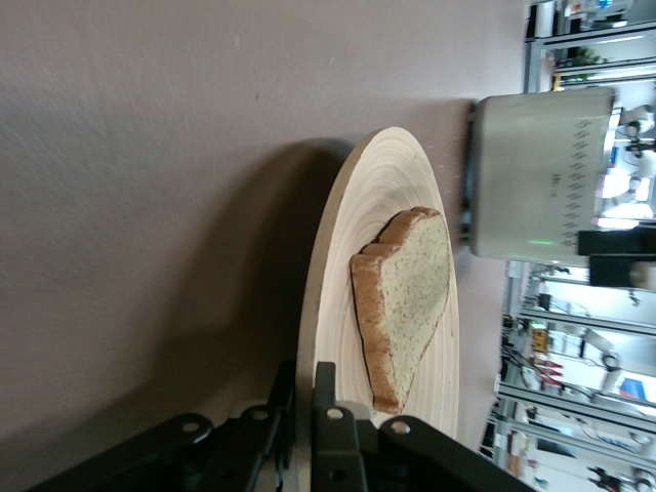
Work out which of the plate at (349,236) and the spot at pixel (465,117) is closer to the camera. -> plate at (349,236)
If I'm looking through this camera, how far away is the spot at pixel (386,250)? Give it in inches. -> 9.0
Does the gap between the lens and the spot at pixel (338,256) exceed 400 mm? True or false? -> False.
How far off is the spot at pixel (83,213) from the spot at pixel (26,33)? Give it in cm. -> 5.0
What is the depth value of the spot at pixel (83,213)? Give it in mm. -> 122
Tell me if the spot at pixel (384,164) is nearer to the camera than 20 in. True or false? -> True.
